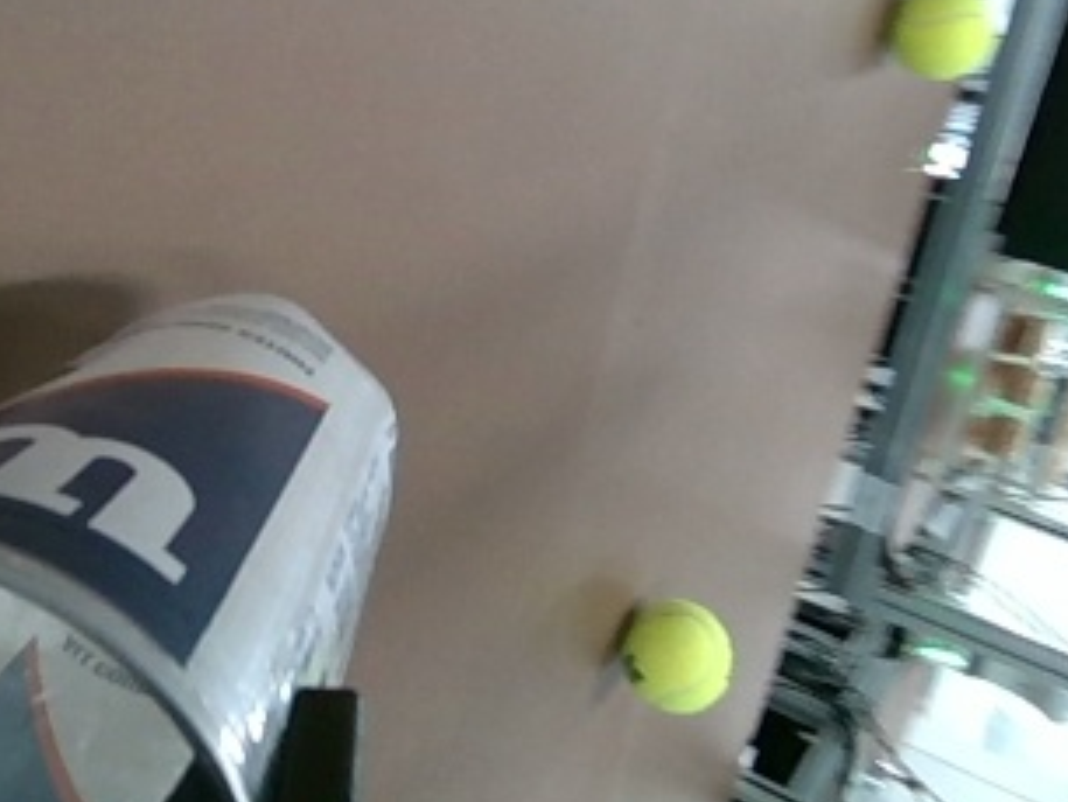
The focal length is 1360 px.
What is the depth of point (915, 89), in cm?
109.2
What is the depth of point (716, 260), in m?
0.751
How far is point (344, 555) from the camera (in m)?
0.204
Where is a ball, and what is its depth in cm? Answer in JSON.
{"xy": [677, 649], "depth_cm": 81.3}
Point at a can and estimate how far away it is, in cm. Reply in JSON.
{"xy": [78, 604], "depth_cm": 13.7}
